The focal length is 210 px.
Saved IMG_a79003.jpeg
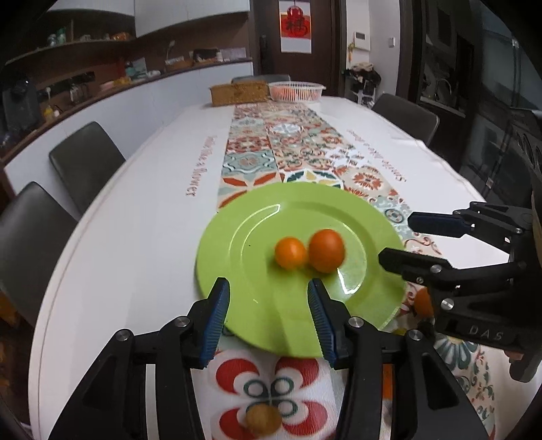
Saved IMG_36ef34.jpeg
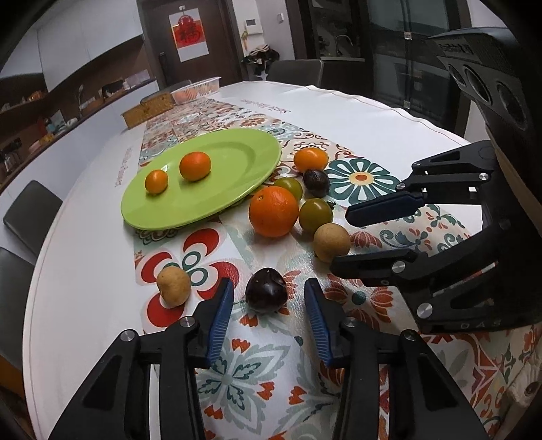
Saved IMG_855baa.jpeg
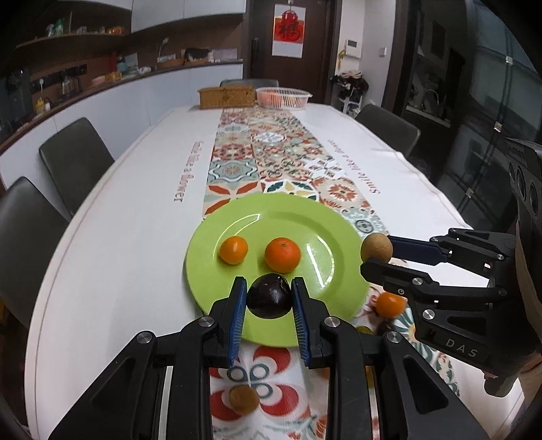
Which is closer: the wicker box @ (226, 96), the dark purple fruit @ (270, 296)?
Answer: the dark purple fruit
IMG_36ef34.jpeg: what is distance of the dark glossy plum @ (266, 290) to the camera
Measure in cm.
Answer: roughly 11.6 centimetres
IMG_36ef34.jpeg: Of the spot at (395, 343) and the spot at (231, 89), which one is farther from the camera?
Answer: the spot at (231, 89)
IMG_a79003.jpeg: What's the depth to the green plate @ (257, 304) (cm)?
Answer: roughly 17.2 centimetres
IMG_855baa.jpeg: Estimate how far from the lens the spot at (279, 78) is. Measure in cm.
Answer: roughly 183.2 centimetres
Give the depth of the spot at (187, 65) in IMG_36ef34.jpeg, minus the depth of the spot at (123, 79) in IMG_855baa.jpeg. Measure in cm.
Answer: 46.6 centimetres
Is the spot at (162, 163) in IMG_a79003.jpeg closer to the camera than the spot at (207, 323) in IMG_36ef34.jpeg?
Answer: nope
